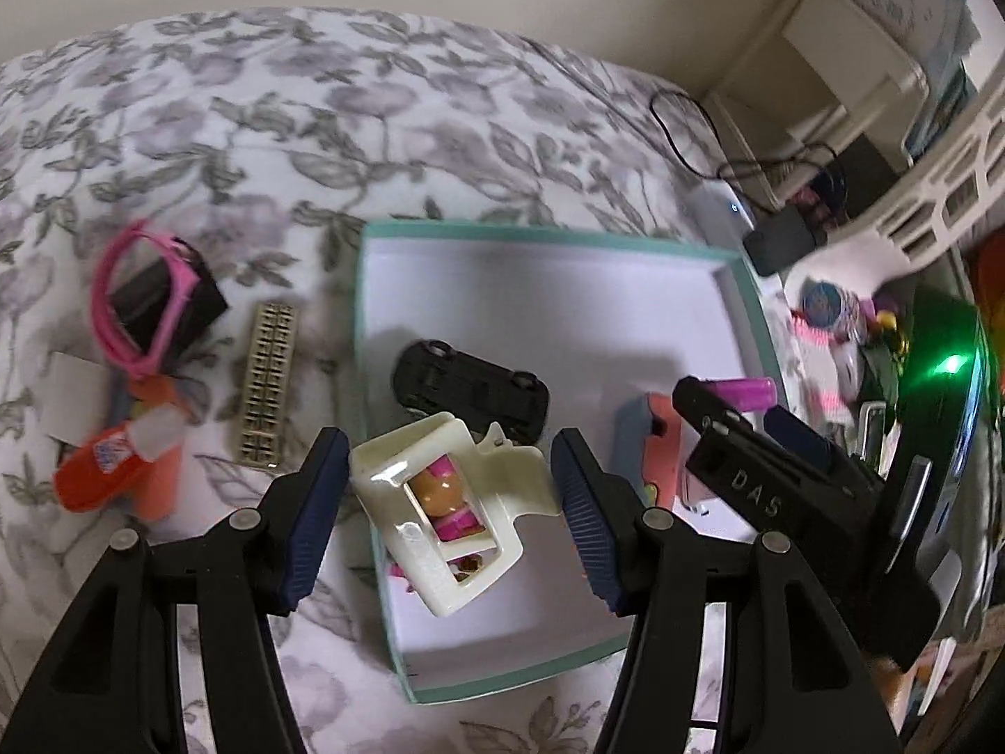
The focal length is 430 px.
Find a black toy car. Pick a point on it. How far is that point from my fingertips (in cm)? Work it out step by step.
Where the fingertips would meet: pixel (445, 439), depth ~ 13.1 cm
Black toy car: pixel (470, 388), depth ~ 19.5 cm
Ahead = object depth - fingertip depth = 19.5 - 13.1 = 6.4 cm
Right of the fingertips ~ 1.1 cm
Down from the fingertips ~ -0.7 cm
Distance = sqrt(ahead**2 + right**2 + down**2) = sqrt(6.4**2 + 1.1**2 + (-0.7)**2) = 6.5 cm
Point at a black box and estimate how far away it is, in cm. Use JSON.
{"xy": [148, 294], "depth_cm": 15.9}
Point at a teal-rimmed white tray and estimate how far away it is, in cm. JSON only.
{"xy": [518, 235], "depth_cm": 24.0}
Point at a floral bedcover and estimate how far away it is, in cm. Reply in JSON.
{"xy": [239, 114], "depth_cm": 25.6}
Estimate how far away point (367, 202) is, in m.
0.250
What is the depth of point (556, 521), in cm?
20.4
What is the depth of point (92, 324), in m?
0.141
